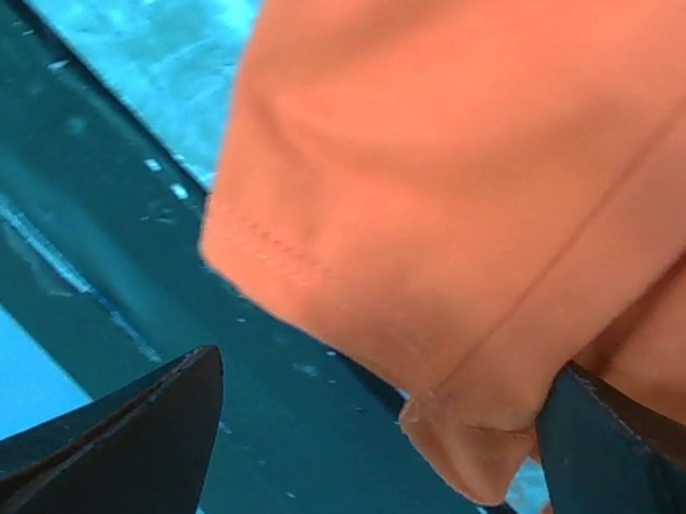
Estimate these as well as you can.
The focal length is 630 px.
[INFO] proximity winner the spot at pixel x=683, y=251 vs the spot at pixel x=113, y=219: spot at pixel x=683, y=251
[INFO] proximity winner the spot at pixel x=437, y=285 vs the spot at pixel x=121, y=118: spot at pixel x=437, y=285
[INFO] proximity winner the spot at pixel x=630, y=476 vs the spot at pixel x=204, y=179: spot at pixel x=630, y=476
[INFO] the spot at pixel x=147, y=119 depth estimate (centimetres): 18.8
